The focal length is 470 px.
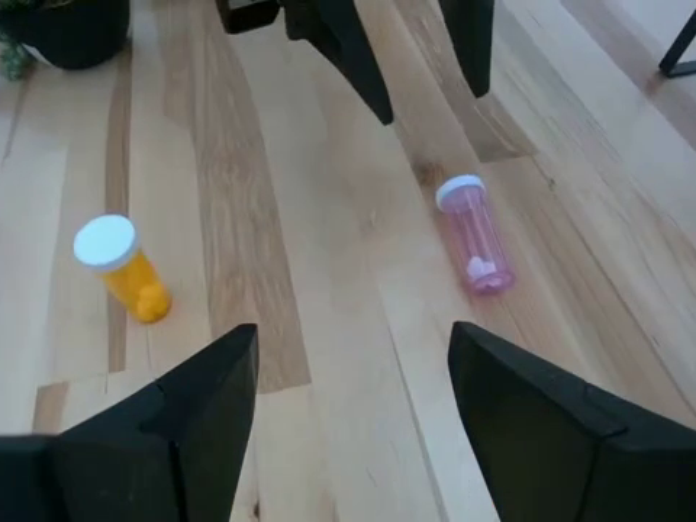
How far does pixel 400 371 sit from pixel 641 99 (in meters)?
0.263

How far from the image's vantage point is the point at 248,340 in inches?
3.65

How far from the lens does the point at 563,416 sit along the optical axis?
0.223 feet

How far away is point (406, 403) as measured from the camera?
21.9cm

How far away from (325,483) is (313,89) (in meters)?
0.264

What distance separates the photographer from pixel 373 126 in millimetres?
321

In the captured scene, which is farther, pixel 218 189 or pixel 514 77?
pixel 514 77

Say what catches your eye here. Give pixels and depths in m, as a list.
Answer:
- orange bottle (126, 268): 0.200 m

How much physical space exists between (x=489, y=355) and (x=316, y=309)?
0.163 metres

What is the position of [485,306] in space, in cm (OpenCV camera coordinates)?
(7.0, 2.4, 24.8)

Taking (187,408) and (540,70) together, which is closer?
(187,408)

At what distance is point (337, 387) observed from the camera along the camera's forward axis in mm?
223

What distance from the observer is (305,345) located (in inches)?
9.22

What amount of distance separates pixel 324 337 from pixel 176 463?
0.181 metres

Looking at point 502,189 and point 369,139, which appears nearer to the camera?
point 502,189

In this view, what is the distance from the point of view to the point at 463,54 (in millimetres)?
249

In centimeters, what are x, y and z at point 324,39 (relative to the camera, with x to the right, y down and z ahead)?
(-1.3, -11.6, 24.6)

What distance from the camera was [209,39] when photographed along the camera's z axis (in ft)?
1.244
